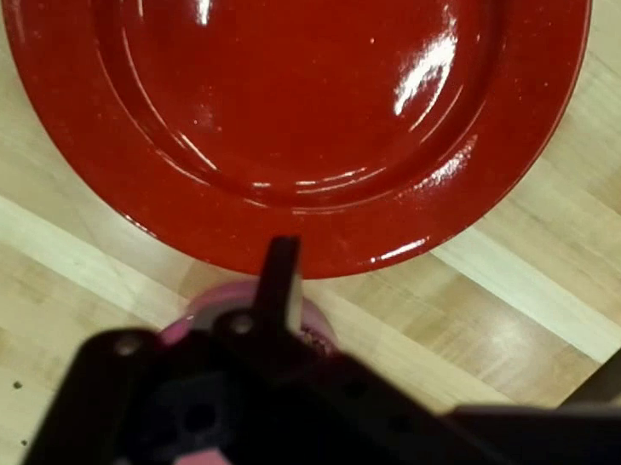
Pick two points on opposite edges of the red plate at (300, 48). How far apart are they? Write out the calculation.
Actual size ≈ 25.7 cm
Edges: (24, 82), (573, 82)
Size in the image = 573 - 24 = 549 px
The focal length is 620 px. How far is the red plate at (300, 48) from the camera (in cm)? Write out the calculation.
Depth = focal length * actual size / size in the image = 620 * 25.7 / 549 = 29.0 cm
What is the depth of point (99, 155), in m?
0.309
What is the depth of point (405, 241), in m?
0.330
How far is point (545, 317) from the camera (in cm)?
38.0
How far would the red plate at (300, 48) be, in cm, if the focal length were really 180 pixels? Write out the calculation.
Depth = focal length * actual size / size in the image = 180 * 25.7 / 549 = 8.4 cm
